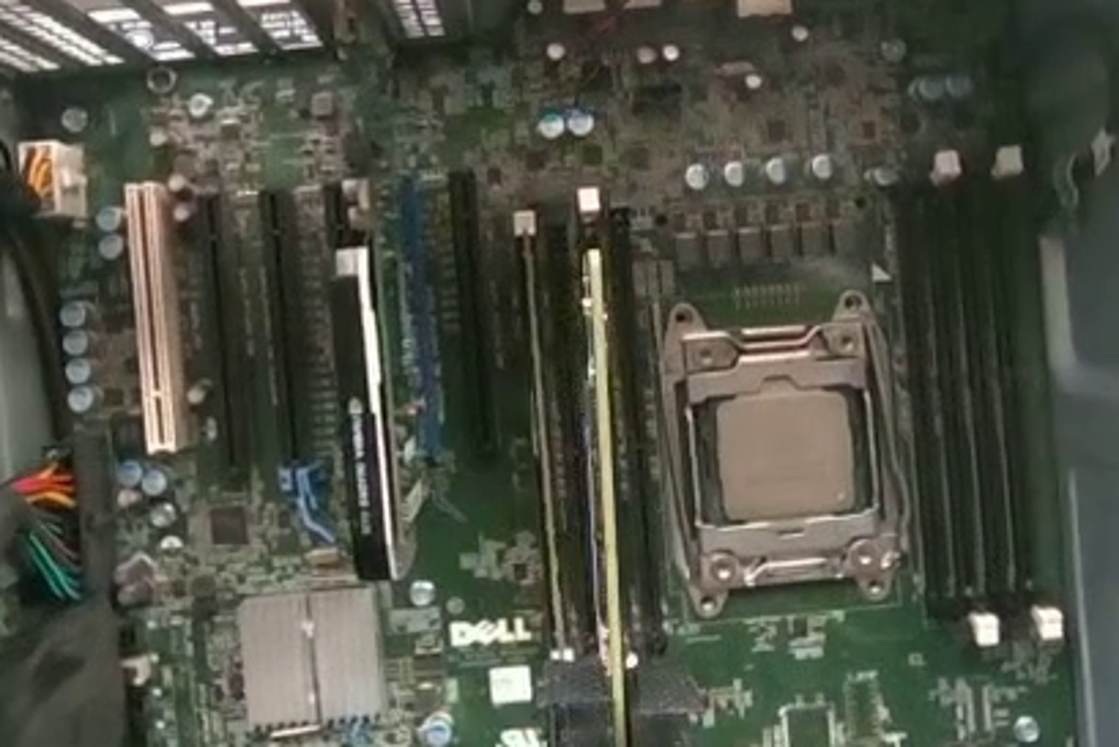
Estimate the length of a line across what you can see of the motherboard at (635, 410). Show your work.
True size ~ 30.3 cm
Edges: (116, 457), (1040, 374)
Size in the image = sqrt((1040 - 116)**2 + (457 - 374)**2) = 928 px
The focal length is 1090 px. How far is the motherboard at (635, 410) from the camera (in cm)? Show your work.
Distance = focal length * true size / size in the image = 1090 * 30.3 / 928 = 35.6 cm
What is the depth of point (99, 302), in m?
0.35
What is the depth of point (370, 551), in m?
0.29
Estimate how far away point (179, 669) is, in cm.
35.4
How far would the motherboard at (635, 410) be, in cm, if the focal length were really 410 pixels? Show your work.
Distance = focal length * true size / size in the image = 410 * 30.3 / 928 = 13.4 cm
